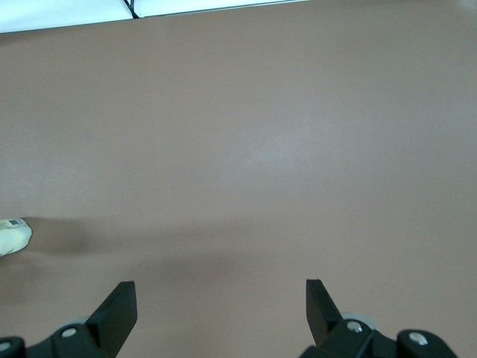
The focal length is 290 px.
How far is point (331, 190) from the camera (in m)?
0.62
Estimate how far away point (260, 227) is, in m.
0.62
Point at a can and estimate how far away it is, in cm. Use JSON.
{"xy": [13, 235], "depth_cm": 57.7}
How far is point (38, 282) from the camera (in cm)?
63.1
